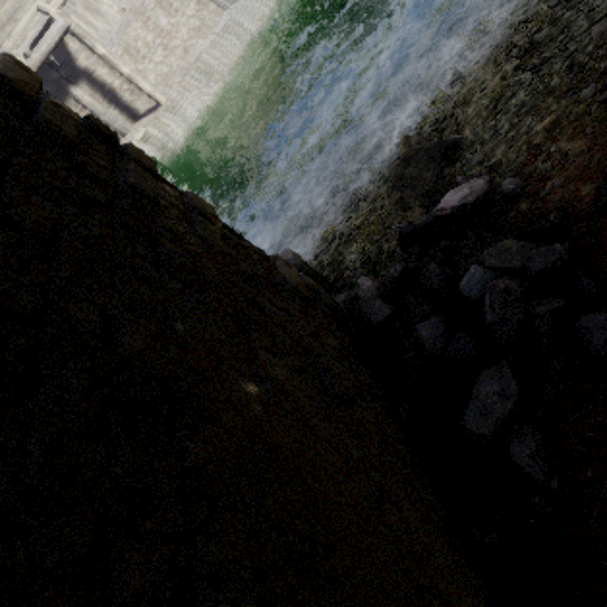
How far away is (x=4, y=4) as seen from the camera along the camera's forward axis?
76.6 ft

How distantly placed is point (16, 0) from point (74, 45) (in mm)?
2632

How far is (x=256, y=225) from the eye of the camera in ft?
52.7

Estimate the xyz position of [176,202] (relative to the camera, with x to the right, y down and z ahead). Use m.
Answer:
(-1.24, -1.02, 5.90)

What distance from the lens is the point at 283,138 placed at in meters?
17.8

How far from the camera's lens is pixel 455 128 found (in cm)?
1008

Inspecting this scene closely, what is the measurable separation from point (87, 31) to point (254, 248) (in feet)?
74.6

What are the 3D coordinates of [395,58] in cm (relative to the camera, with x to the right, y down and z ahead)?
(219, -599, 1464)

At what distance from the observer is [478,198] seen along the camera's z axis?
7.74 m

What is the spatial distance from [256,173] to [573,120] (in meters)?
11.6

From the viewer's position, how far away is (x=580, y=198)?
21.4 feet

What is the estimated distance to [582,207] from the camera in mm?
6424

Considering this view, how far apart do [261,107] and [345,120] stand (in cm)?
640

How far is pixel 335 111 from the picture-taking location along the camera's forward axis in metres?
15.9

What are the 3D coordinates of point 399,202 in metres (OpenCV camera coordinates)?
(1.58, -1.75, 10.27)

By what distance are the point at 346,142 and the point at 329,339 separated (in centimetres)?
884

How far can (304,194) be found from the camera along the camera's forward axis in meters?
14.5
